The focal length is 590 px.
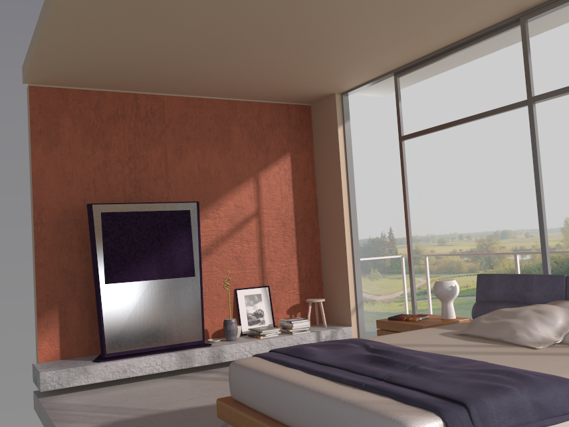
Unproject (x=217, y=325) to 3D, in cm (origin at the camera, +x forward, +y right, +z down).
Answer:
(696, -79, 132)

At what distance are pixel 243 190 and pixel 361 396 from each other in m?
4.70

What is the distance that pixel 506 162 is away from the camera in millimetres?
23139

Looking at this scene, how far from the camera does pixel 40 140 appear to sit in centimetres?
615

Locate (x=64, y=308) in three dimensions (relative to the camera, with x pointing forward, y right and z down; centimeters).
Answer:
(614, -230, 100)

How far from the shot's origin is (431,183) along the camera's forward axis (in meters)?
23.6

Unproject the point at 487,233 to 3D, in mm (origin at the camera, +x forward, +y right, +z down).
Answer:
(23164, 7939, 792)

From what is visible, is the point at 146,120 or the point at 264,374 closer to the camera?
the point at 264,374

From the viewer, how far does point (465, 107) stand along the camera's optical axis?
77.1ft

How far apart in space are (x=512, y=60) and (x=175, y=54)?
821 inches

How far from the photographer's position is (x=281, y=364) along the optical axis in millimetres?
3655

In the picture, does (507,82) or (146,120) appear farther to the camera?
(507,82)

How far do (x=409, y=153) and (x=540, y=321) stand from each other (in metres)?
20.5

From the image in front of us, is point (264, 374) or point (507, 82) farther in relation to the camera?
point (507, 82)

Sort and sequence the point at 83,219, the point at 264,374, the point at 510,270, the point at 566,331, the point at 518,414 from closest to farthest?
the point at 518,414
the point at 264,374
the point at 566,331
the point at 83,219
the point at 510,270

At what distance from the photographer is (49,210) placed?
6.14 meters

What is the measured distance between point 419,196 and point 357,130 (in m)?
3.69

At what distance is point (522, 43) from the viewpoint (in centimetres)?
506

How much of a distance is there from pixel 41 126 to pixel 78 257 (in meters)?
1.44

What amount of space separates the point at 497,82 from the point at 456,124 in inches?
758

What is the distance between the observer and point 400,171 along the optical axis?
2386 centimetres

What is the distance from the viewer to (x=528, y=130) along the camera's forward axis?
23.1 metres

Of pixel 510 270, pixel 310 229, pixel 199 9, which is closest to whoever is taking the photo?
pixel 199 9
